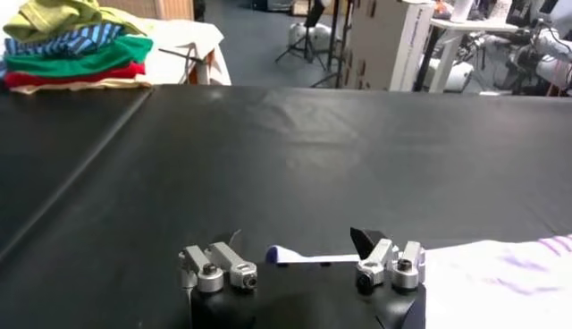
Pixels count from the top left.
The camera is separated from point <18, 58> by twenty inches.
The distance between the lens and point <497, 86> is one hundred sixteen inches.
Looking at point <138, 190> and point <44, 59>, the one further back is point <44, 59>.
